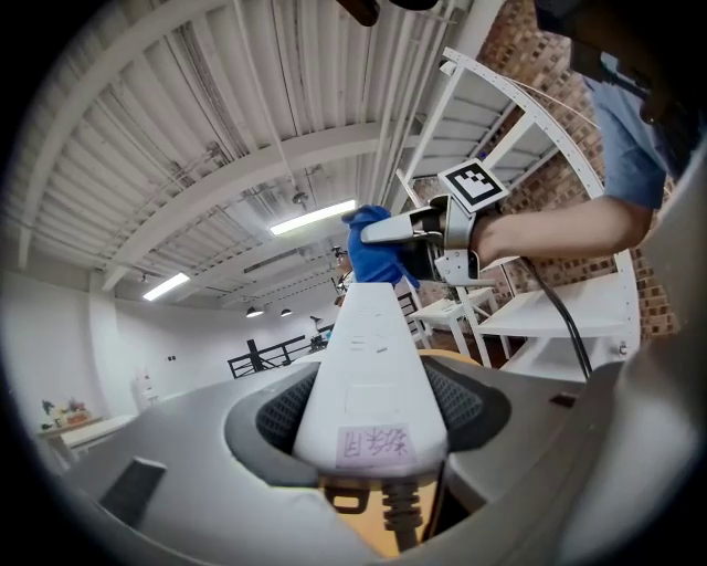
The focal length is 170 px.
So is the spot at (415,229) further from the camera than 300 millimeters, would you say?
No
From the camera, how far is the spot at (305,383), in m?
~0.070 meters
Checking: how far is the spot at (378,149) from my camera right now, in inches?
~63.6 inches
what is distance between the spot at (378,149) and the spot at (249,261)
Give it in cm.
~291.8 centimeters
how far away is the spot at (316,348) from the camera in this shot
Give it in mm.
~1999 millimeters
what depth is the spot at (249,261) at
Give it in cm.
~285.4 centimeters
